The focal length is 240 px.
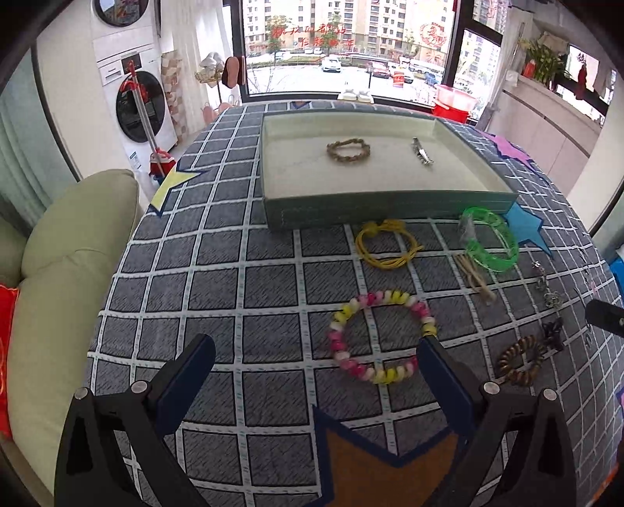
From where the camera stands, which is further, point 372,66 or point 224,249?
point 372,66

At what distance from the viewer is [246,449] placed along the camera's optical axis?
10.5 centimetres

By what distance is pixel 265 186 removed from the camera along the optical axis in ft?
0.61

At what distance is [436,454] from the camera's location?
0.327ft

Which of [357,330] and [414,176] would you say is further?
[414,176]

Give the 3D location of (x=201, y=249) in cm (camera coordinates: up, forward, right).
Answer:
(1.5, 18.7, -9.5)

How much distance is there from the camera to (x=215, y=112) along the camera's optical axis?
4.483 feet

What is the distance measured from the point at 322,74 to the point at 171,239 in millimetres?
2046

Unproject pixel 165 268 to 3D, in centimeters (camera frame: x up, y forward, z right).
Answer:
(-0.1, 17.6, -12.6)

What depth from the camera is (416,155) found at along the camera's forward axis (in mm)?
281

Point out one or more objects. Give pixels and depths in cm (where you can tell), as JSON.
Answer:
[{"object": "pink-yellow-white bead bracelet", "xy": [380, 337]}, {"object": "silver chain", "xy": [545, 288]}, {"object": "shallow green tray", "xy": [390, 209], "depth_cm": 19.5}, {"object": "beige cushion", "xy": [66, 281]}, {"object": "braided tan bracelet", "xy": [348, 151]}, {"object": "yellow cord bracelet", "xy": [386, 244]}]

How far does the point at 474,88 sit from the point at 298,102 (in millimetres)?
2165

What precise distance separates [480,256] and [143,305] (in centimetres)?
28.8

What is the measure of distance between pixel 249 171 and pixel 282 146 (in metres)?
0.06

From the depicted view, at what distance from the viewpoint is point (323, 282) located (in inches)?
6.71

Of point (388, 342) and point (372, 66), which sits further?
point (372, 66)

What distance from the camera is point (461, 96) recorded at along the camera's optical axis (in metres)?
1.23

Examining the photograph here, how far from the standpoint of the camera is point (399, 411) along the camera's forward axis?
0.12 metres
